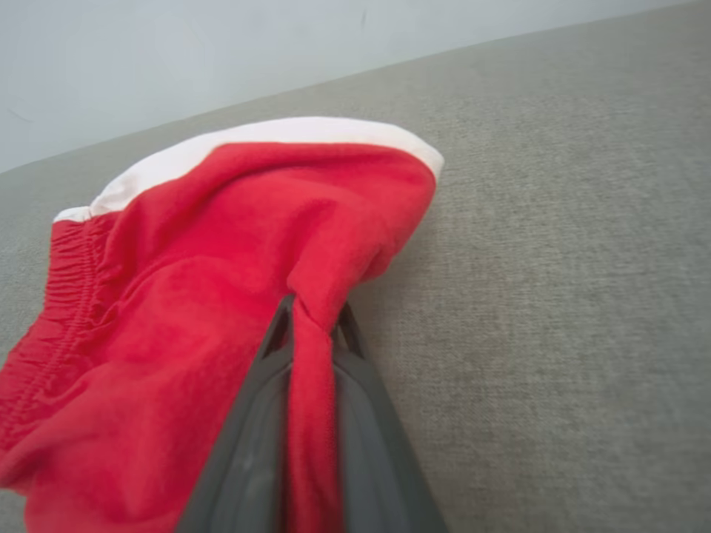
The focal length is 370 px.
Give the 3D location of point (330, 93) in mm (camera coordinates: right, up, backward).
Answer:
(-19, 134, -279)

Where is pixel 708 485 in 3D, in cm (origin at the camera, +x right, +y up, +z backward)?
(8.7, -5.4, -9.1)

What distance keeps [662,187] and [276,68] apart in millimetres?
440

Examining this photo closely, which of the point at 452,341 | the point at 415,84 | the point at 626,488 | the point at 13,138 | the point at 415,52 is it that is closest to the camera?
the point at 626,488

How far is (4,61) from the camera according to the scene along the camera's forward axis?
0.45 meters

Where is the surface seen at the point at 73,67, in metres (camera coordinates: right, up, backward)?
(-0.391, 0.278, -0.459)

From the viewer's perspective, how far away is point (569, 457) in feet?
0.33

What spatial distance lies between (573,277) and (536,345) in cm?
3.0

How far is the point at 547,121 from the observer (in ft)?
0.61

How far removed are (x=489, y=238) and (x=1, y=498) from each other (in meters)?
0.23

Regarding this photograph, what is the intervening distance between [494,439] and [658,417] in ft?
0.14

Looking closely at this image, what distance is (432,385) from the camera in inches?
4.66

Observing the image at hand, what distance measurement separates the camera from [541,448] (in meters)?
0.10

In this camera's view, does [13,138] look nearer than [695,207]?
No

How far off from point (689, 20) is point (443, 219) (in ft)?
0.75

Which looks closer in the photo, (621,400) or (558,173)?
(621,400)

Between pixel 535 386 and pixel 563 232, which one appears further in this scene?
pixel 563 232

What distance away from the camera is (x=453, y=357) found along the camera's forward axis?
0.400ft

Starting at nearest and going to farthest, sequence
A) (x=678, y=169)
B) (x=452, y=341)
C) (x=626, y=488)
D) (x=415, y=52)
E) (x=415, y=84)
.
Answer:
(x=626, y=488)
(x=452, y=341)
(x=678, y=169)
(x=415, y=84)
(x=415, y=52)

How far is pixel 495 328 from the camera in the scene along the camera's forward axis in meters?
0.12

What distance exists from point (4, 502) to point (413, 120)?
0.877 ft

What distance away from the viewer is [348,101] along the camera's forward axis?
0.26 m

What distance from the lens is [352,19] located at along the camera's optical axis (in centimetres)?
40.8
